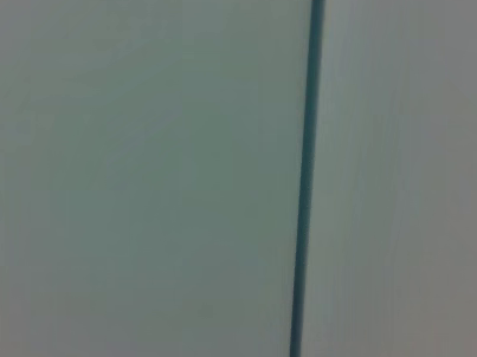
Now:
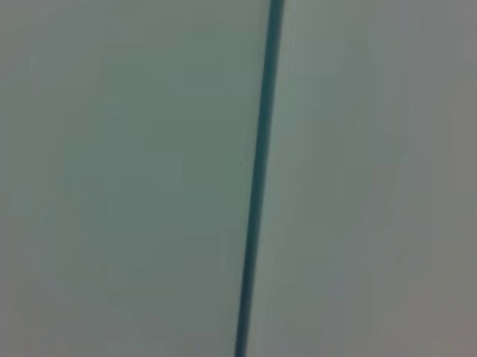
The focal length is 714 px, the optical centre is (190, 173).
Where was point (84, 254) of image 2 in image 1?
[29, 257]
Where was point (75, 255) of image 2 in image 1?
[19, 259]
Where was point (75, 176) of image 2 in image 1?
[15, 180]
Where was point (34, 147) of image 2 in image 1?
out of view
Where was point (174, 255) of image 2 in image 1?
[120, 254]
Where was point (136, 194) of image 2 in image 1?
[79, 195]
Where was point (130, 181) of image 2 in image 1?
[72, 183]
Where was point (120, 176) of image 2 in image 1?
[61, 179]
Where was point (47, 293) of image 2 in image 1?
out of view
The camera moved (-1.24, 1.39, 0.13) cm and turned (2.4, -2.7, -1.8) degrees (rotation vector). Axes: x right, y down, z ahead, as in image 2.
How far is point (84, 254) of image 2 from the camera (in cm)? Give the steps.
In image 1: (29, 257)
Lens distortion: small
Corrected for the turn = (29, 257) rotated by (-2.4, 2.7, 1.8) degrees = (60, 282)
Disparity in y = 282 - 254 = 28 px
Pixels from centre = 282 - 173 = 109 px
Depth = (focal length · move down - pixels from centre · move ahead) / disparity = (714 · 1.39 - 109 · 0.13) / 28 = (992.46 - 14.17) / 28 = 978.29 / 28 = 34.9 cm
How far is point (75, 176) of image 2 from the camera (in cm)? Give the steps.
In image 1: (15, 180)
Lens distortion: small
Corrected for the turn = (15, 180) rotated by (-2.4, 2.7, 1.8) degrees = (50, 205)
Disparity in y = 205 - 176 = 29 px
Pixels from centre = 205 - 173 = 32 px
Depth = (focal length · move down - pixels from centre · move ahead) / disparity = (714 · 1.39 - 32 · 0.13) / 29 = (992.46 - 4.16) / 29 = 988.3 / 29 = 34.1 cm
